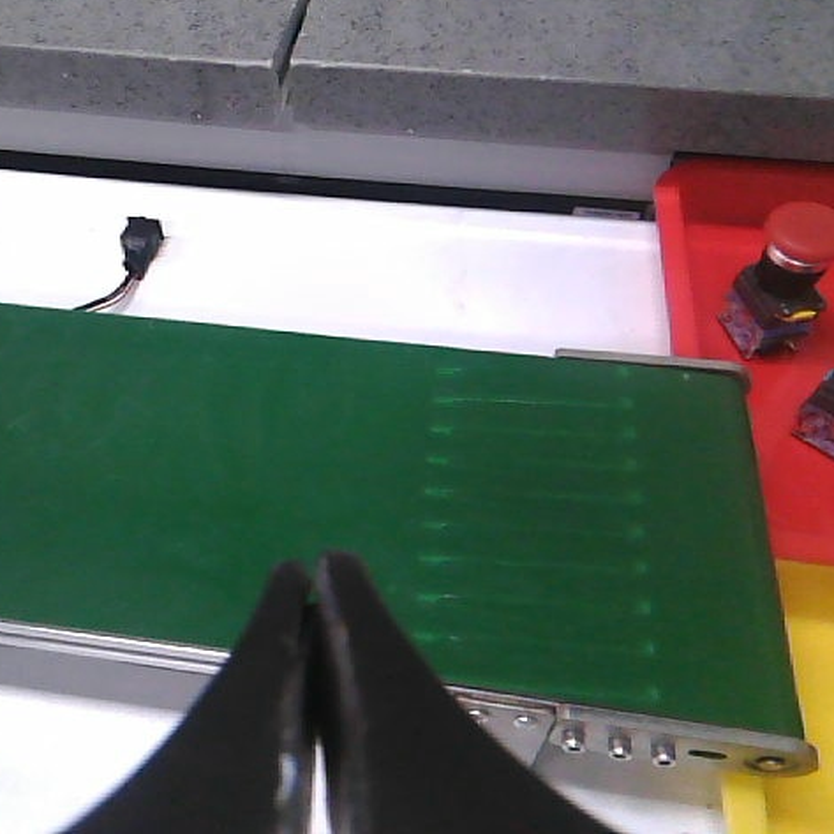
As a diptych made by cutting this image in two, which panel omits the part of the yellow tray @ column 824, row 695, left or right? Left
If the arm reached for the image centre instead of the yellow tray @ column 824, row 695, which way would it need to shift to reach the yellow tray @ column 824, row 695, right or left? Right
